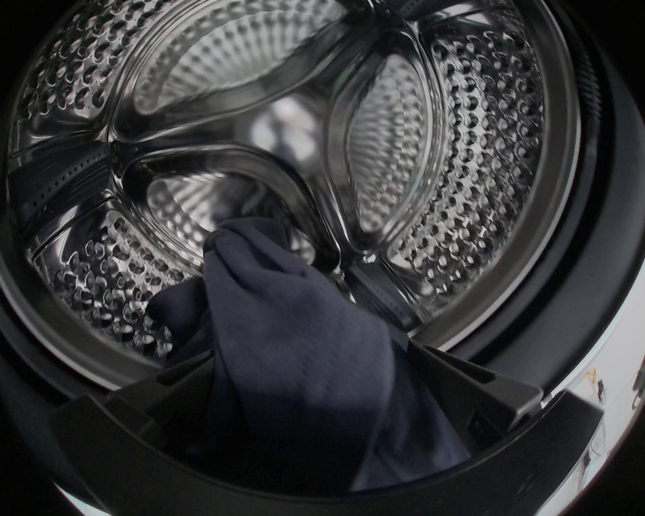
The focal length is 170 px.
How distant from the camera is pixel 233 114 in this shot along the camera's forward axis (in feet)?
0.488

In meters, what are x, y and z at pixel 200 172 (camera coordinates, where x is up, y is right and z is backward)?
(0.109, -0.157, -0.183)

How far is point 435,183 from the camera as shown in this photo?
0.219m

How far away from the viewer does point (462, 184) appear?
7.11 inches

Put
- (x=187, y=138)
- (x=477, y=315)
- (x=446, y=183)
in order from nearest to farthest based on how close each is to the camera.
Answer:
(x=477, y=315) < (x=187, y=138) < (x=446, y=183)

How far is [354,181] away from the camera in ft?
0.779

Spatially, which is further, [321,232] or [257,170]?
[321,232]

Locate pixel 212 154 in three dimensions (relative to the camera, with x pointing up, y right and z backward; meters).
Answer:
(0.125, -0.134, -0.172)

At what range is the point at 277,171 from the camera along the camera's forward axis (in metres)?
0.203

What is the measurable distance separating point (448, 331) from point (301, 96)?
0.871 ft

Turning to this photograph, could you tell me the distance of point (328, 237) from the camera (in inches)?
10.84

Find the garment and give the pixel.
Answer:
(295, 336)

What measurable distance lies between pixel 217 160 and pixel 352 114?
175 mm

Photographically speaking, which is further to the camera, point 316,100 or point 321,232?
point 321,232

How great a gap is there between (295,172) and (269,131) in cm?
5.9

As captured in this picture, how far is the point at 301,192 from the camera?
22.5 cm

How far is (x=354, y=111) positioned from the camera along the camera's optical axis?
17.5cm

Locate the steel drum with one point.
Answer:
(469, 134)

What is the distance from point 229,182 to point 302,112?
0.125 m
